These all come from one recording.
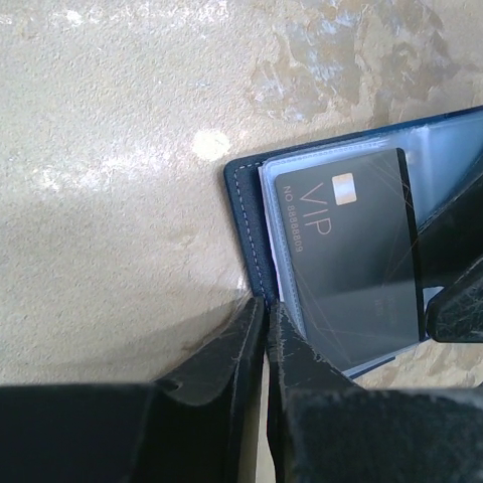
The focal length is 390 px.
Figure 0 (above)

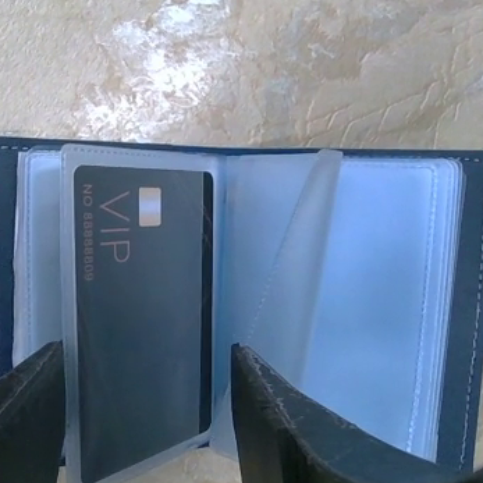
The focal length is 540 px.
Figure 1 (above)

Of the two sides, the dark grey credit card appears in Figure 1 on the left.
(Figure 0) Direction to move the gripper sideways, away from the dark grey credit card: left.
